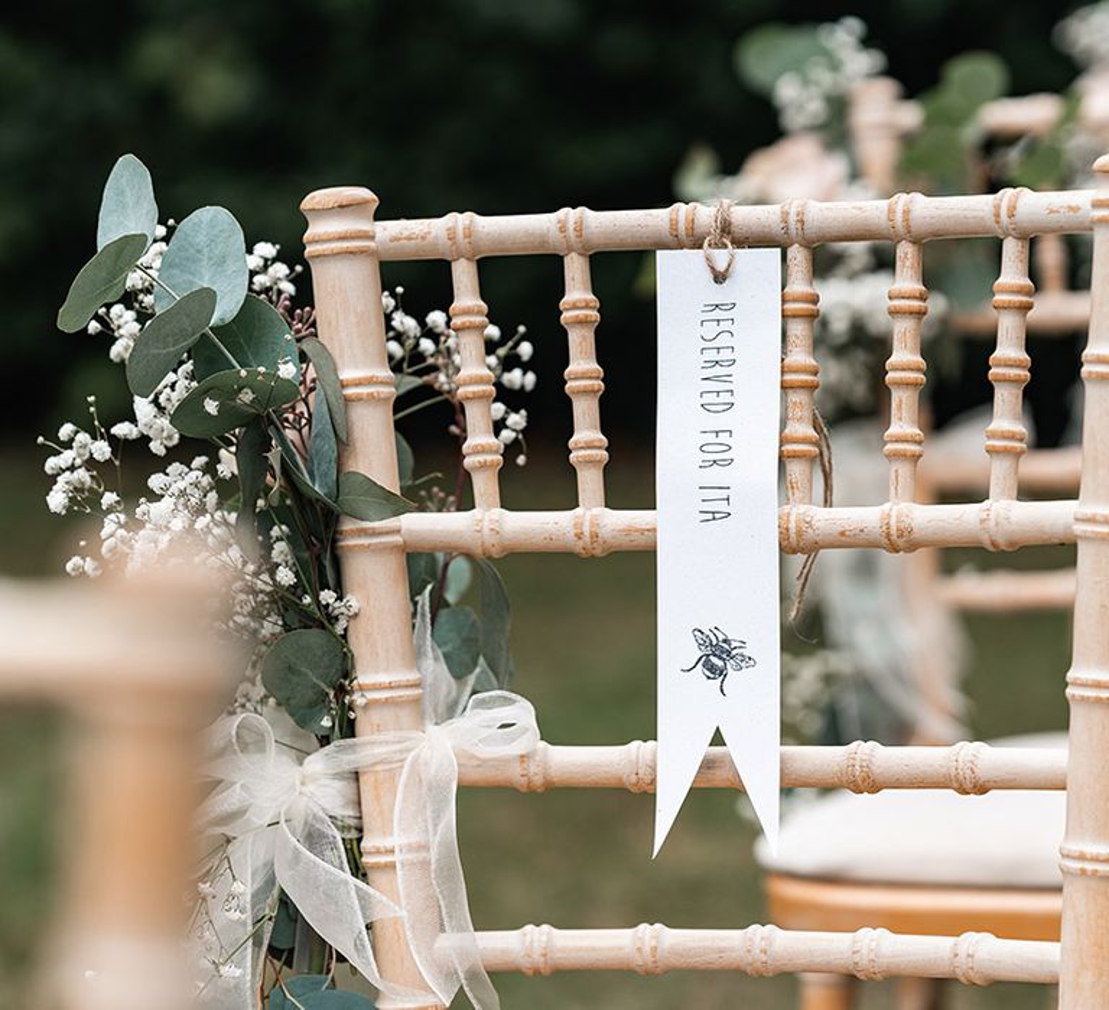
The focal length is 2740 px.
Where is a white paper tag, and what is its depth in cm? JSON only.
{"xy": [719, 523], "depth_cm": 126.5}
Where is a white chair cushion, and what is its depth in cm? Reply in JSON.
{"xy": [929, 834], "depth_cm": 183.0}
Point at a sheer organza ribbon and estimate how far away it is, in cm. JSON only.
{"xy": [324, 814], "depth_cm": 129.9}
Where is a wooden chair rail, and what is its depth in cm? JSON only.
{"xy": [695, 224], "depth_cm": 125.5}
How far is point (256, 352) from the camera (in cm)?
127.4
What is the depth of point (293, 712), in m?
1.299
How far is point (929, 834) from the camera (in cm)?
183.0
